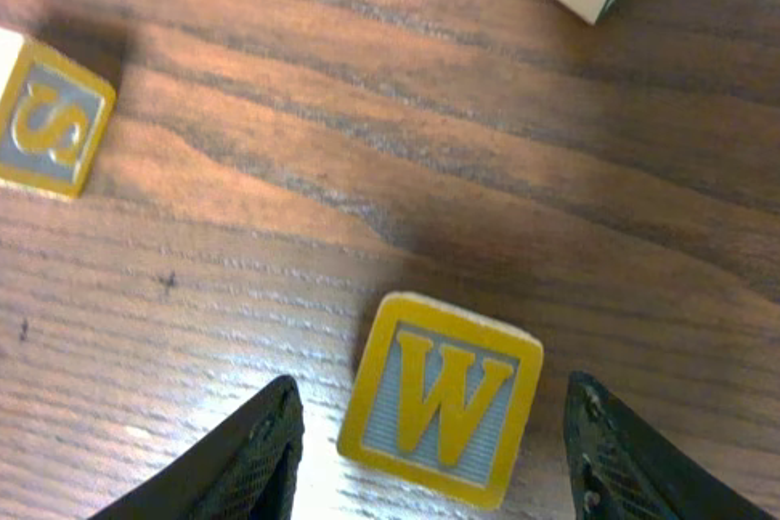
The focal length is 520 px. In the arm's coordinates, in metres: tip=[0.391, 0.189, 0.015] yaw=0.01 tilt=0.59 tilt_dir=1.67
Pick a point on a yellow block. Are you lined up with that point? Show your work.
Yellow block: pixel (451, 365)
Where the gripper would land: (422, 419)
Error right in the picture ≈ 0.005 m
Error up in the picture ≈ 0.011 m
Picture right, in the arm's axes = (cos(yaw), sin(yaw)) = (cos(0.01), sin(0.01)) = (1.000, 0.010)
Picture up, in the arm's axes = (-sin(yaw), cos(yaw)) = (-0.010, 1.000)
Move = error right * picture right + error up * picture up = 0.005 * (1.000, 0.010) + 0.011 * (-0.010, 1.000) = (0.005, 0.011) m
Target = tip + move = (0.391, 0.189) + (0.005, 0.011) = (0.396, 0.200) m
Distance to move = sqrt(0.005^2 + 0.011^2) = 0.012 m
Lined up (within 0.02 m)? 0.012 < 0.02, so yes
